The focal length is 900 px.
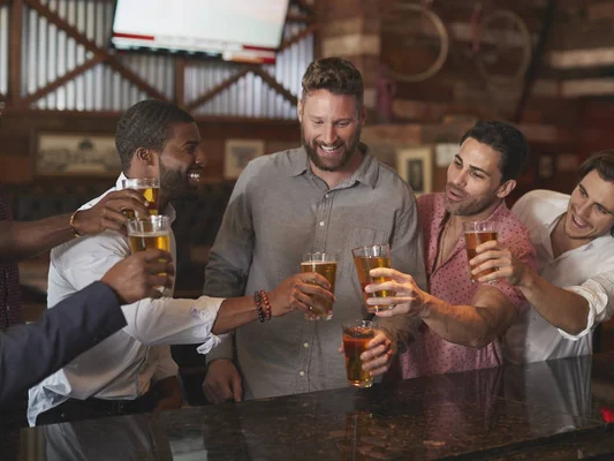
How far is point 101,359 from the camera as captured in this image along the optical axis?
2.42 metres

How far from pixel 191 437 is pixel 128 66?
19.6ft

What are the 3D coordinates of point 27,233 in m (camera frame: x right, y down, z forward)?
(-0.72, 0.01, 2.29)

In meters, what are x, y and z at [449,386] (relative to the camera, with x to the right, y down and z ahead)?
(0.40, 0.44, 2.53)

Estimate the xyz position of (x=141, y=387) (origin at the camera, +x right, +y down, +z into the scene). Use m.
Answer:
(-0.47, 0.44, 2.52)

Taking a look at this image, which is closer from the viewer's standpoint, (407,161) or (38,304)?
(38,304)

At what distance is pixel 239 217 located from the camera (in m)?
3.02

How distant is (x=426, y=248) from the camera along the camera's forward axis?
3081 millimetres

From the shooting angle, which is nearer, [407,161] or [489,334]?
[489,334]

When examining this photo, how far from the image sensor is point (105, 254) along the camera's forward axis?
2.33 metres

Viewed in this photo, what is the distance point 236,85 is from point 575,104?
3.64 m

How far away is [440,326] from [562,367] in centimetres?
56

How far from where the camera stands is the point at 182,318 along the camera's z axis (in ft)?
7.80

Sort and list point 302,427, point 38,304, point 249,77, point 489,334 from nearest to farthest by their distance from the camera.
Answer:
point 302,427, point 489,334, point 38,304, point 249,77

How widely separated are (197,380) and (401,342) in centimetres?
146

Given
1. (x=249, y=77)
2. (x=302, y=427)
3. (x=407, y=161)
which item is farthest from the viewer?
(x=249, y=77)

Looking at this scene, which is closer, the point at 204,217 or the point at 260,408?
the point at 260,408

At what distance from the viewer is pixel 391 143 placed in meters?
6.97

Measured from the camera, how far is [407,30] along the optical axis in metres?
7.96

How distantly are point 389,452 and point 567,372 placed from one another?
3.59 feet

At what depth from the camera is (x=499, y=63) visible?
872 centimetres

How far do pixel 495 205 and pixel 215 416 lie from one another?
1312mm

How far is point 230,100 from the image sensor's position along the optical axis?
26.2 feet
